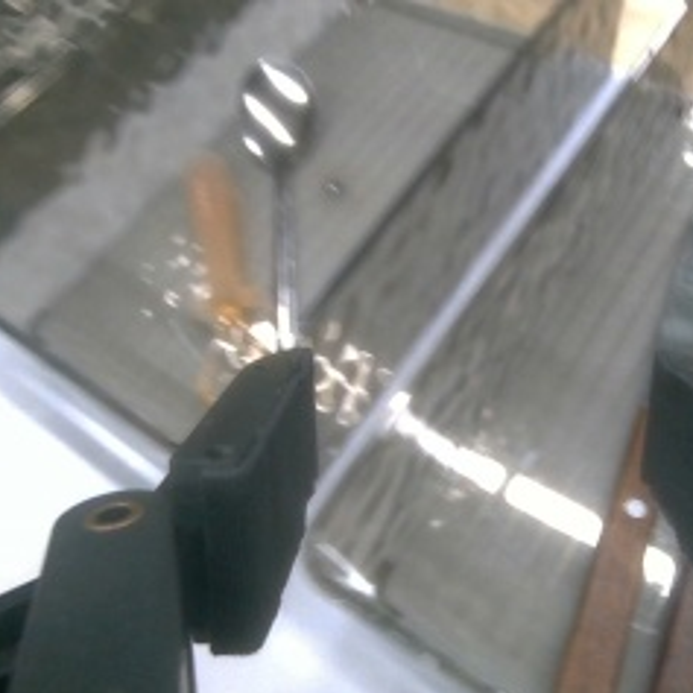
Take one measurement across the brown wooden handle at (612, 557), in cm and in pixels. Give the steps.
Physical size ≈ 1.4 cm
Endpoints: (595, 553), (640, 564)
Size in the image = √((640 − 595)² + (564 − 553)²) = 46 px
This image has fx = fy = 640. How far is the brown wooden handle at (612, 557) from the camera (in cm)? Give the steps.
Depth = focal length × physical size ÷ size in the image = 640 × 1.4 ÷ 46 = 19.5 cm
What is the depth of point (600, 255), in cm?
25.4
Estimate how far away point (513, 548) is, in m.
0.209
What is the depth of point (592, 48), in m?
0.264
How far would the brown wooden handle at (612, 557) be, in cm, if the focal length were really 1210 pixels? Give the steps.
Depth = focal length × physical size ÷ size in the image = 1210 × 1.4 ÷ 46 = 36.8 cm
